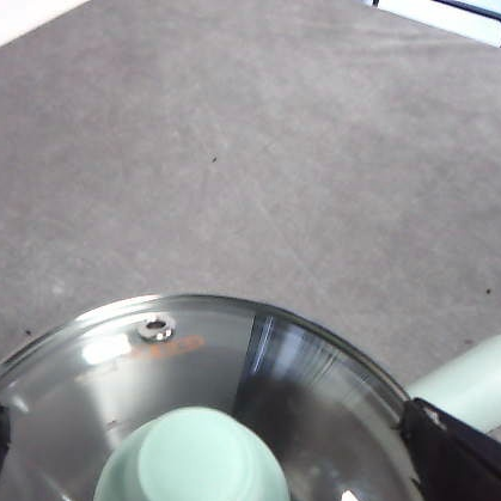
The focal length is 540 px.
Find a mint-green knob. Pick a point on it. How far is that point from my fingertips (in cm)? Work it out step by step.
Where the fingertips would meet: pixel (211, 417), depth: about 12.3 cm
Mint-green knob: pixel (191, 495), depth: about 11.6 cm
Forward = object depth - fingertip depth = 11.6 - 12.3 = -0.7 cm
Right of the fingertips: about -0.4 cm
Down from the fingertips: about 1.5 cm
Total distance = sqrt(forward^2 + right^2 + down^2) = sqrt((-0.7)^2 + (-0.4)^2 + 1.5^2) = 1.7 cm
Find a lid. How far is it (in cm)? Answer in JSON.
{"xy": [130, 361], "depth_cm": 18.0}
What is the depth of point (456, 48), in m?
0.620
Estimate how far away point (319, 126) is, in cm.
51.5
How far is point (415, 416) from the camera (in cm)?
11.4
